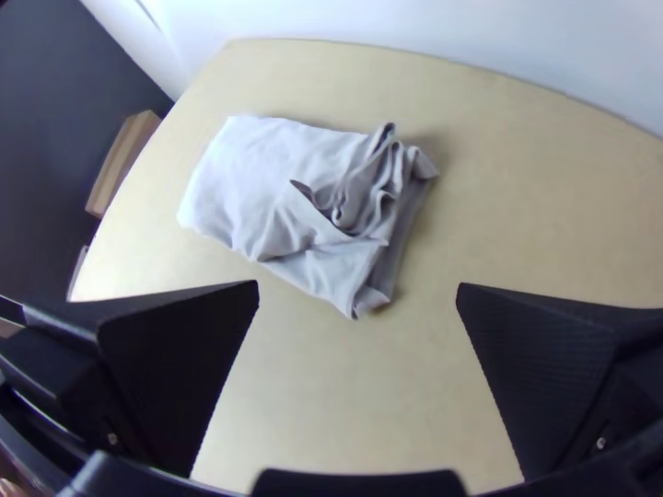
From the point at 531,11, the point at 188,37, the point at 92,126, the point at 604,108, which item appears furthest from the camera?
the point at 92,126

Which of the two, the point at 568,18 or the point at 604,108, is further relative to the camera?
the point at 604,108

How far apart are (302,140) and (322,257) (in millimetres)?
154

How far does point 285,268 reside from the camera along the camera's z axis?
359mm

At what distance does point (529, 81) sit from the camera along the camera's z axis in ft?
1.15

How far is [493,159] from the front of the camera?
1.056 feet

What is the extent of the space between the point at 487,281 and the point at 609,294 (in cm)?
14.3

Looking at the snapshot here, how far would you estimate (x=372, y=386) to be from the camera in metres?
0.30

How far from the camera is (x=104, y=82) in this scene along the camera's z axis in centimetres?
106.7

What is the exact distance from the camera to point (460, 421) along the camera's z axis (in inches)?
10.17

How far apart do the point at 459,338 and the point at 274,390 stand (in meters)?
0.21

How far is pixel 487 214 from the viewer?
30.8cm

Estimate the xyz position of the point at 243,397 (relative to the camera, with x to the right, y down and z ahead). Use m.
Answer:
(-0.107, 0.181, 0.342)

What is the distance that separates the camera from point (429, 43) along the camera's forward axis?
0.40 metres

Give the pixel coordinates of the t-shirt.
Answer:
[285, 184]

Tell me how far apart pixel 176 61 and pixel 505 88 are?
1.09 meters

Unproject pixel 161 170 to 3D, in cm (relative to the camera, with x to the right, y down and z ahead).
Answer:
(-32.5, -13.7, 52.6)

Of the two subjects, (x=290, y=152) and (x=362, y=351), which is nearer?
(x=362, y=351)
